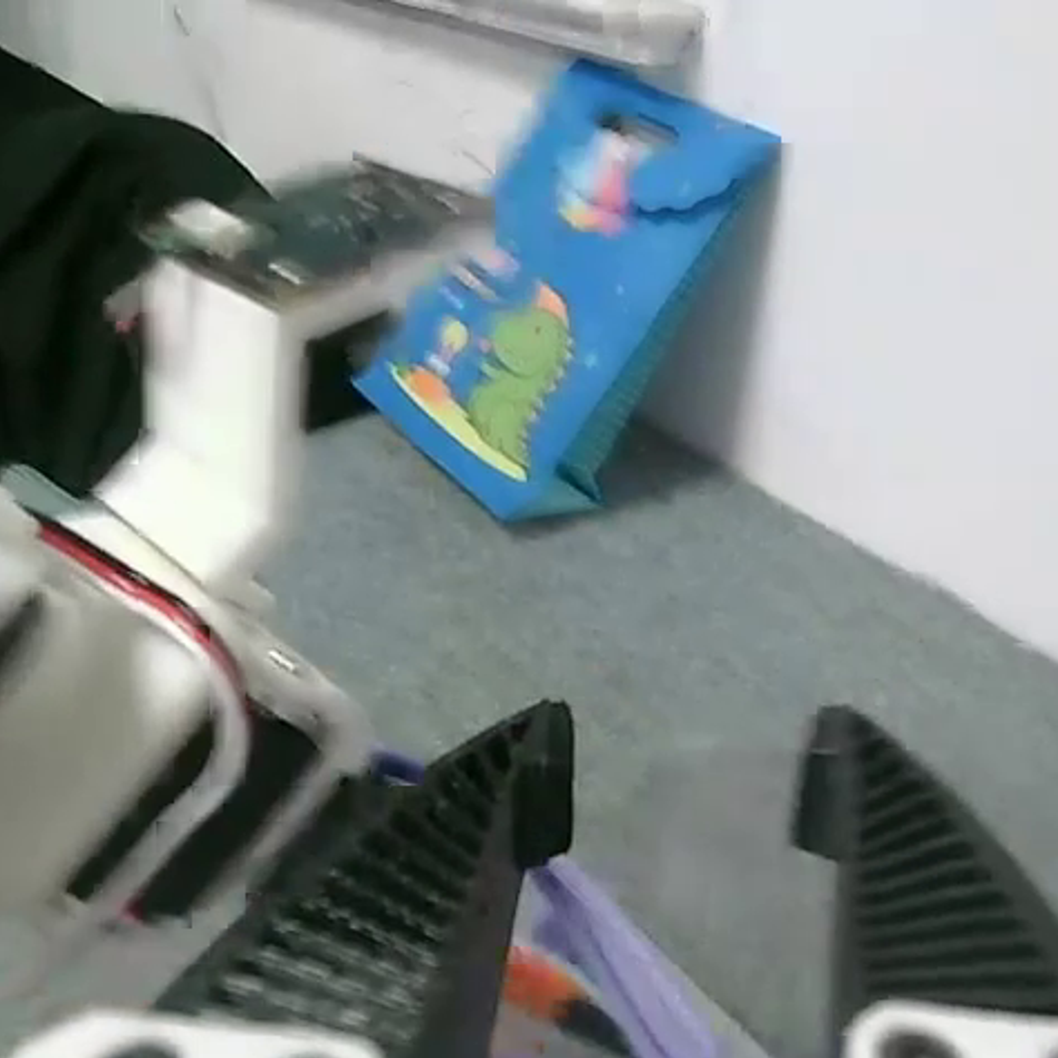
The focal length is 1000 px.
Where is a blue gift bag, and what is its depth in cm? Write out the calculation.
Position in the image: (516, 367)
Endpoints: (458, 478), (657, 91)
Size in pixels = sqrt((657 - 458)^2 + (478 - 91)^2) = 435 px
Actual size: about 26.1 cm
Distance from the camera = focal length * actual size / size in pixels = 1000 * 26.1 / 435 = 60.0 cm
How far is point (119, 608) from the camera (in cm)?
14.1
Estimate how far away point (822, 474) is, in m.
0.620
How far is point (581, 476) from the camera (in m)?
0.603
